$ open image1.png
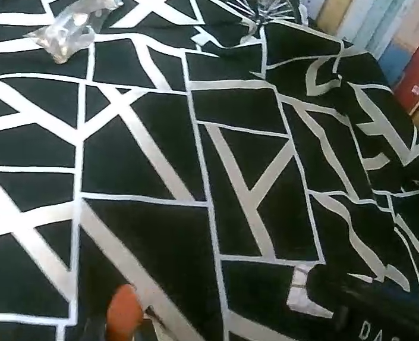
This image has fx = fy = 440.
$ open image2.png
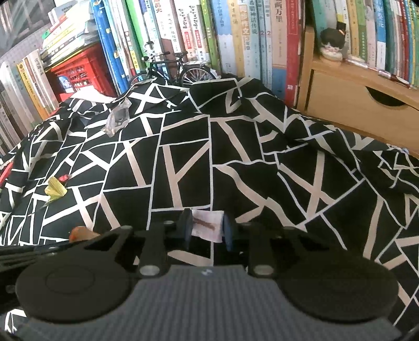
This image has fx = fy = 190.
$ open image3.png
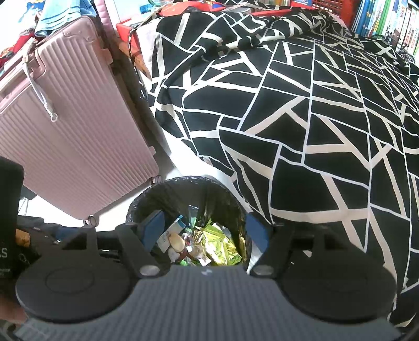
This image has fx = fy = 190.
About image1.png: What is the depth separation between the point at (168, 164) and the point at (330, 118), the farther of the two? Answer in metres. 0.083 meters.
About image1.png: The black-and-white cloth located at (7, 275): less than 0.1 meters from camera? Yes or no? No.
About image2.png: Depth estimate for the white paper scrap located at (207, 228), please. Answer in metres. 0.135 meters, roughly.
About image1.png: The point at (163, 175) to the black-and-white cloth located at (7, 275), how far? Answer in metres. About 0.105 meters, straight-line.
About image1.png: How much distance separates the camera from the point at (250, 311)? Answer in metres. Approximately 0.218 meters.
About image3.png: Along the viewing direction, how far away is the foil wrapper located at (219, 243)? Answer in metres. Looks like 0.495 meters.
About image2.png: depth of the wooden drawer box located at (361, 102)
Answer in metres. 0.191 meters from the camera.
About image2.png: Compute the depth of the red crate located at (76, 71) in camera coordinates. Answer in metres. 0.337 meters.
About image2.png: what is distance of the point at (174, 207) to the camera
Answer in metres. It's roughly 0.199 meters from the lens.
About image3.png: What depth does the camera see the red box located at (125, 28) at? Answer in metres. Around 0.333 meters.
